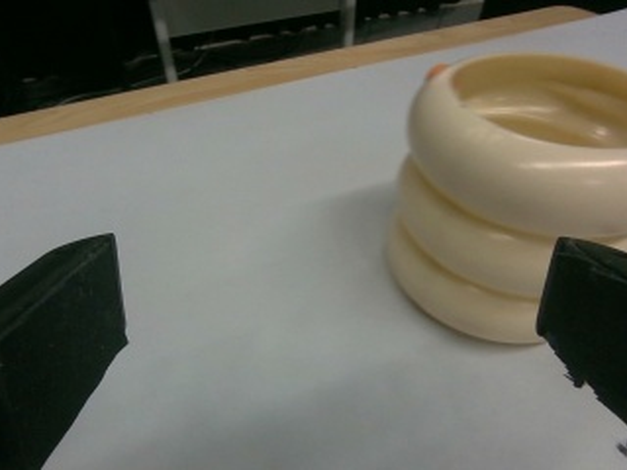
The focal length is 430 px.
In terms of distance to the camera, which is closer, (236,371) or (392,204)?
(236,371)

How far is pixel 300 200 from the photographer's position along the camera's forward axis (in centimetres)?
27.3

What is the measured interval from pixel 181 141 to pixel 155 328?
170 mm

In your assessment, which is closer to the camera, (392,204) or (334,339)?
(334,339)

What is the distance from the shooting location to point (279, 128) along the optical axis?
1.109 feet

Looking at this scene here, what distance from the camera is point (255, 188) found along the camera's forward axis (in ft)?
0.924

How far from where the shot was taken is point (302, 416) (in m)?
0.174

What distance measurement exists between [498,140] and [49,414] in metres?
0.142

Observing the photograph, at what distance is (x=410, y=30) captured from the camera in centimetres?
211.3

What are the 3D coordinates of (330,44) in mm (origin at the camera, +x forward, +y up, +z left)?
(1964, 880, -75)

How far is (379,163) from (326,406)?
17.9cm

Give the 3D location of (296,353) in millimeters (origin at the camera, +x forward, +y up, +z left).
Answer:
(194, -54, 8)

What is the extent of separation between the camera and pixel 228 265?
0.233 metres

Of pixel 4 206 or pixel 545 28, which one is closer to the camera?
pixel 4 206

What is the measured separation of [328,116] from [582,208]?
0.240 m

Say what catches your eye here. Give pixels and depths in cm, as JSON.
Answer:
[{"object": "holder", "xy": [539, 196], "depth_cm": 14.0}]

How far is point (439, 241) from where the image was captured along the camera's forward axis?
0.172 meters

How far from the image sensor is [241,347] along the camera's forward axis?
0.642 feet
